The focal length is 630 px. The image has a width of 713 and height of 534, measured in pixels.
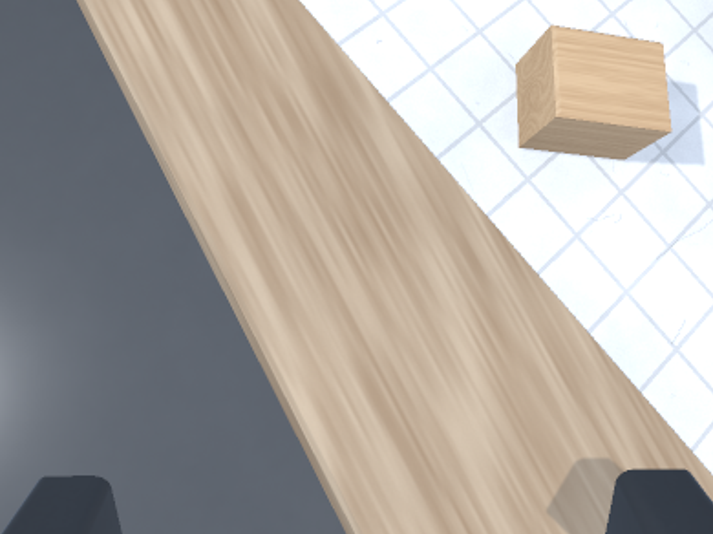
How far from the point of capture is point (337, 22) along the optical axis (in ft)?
0.799

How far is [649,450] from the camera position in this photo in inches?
9.29

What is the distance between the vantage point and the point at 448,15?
10.06 inches

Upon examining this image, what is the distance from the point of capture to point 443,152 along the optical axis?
0.794 ft

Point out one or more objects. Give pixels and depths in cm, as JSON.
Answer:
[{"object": "block", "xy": [591, 94], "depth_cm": 22.6}]

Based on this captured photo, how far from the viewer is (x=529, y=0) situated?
0.266 meters

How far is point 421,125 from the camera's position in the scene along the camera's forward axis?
0.242m

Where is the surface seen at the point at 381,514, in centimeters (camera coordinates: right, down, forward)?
(0.8, 8.1, 20.9)

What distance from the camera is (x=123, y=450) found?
748mm

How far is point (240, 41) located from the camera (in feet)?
0.765
